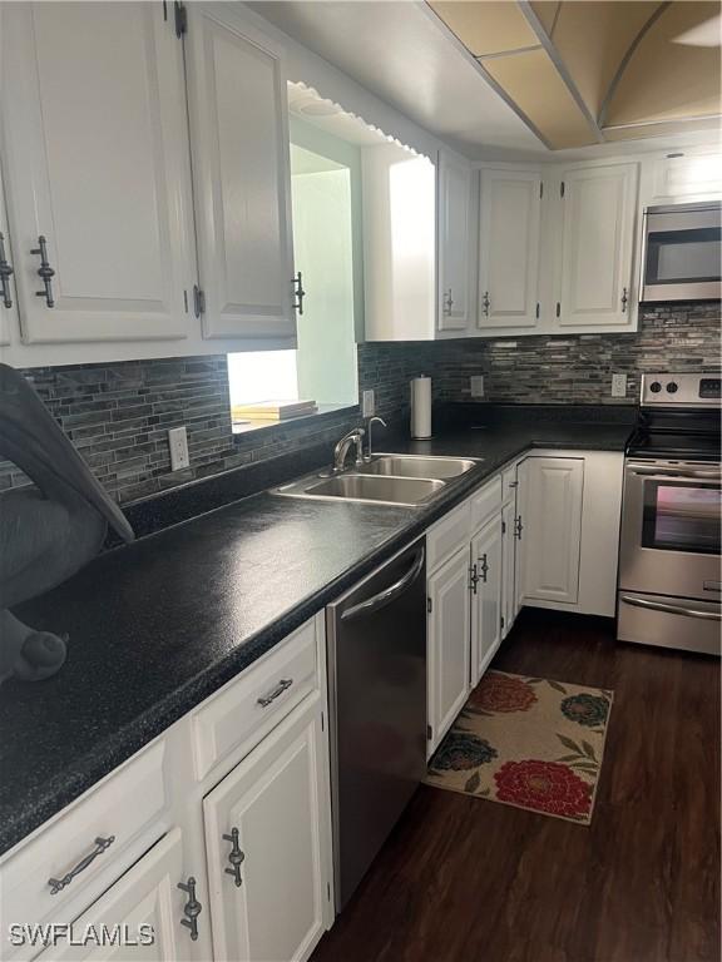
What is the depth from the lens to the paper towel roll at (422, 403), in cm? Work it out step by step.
Edge pixels: (421, 375), (421, 440)
Physical size parallel to the image plane ≈ 30.3 cm
Apparent size = 440 − 375 = 65 px
Focal length ≈ 680 px
Depth = focal length × physical size / apparent size = 680 × 30.3 / 65 = 317.0 cm
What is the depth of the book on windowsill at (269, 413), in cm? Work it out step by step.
Edge pixels: (232, 413), (317, 409)
Physical size parallel to the image plane ≈ 30.3 cm
Apparent size = √((317 − 232)² + (413 − 409)²) = 85 px
Depth = focal length × physical size / apparent size = 680 × 30.3 / 85 = 242.4 cm
